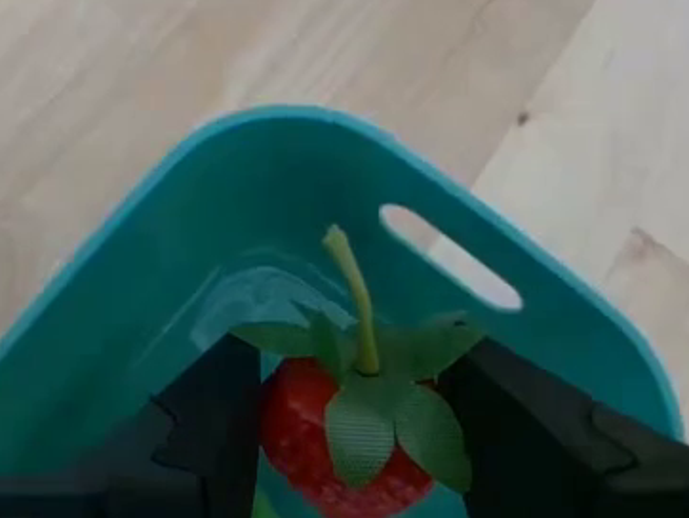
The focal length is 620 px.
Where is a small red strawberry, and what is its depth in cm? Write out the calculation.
Location: (360, 429)
Opposite edges: (296, 326), (466, 486)
Size in the image = sqrt((466 - 296)^2 + (486 - 326)^2) = 233 px
Physical size: about 3.6 cm
Depth = focal length * physical size / size in the image = 620 * 3.6 / 233 = 9.6 cm
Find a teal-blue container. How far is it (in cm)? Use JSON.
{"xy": [200, 258], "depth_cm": 13.9}
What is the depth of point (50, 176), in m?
0.158
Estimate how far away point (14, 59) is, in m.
0.164
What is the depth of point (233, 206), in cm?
13.0
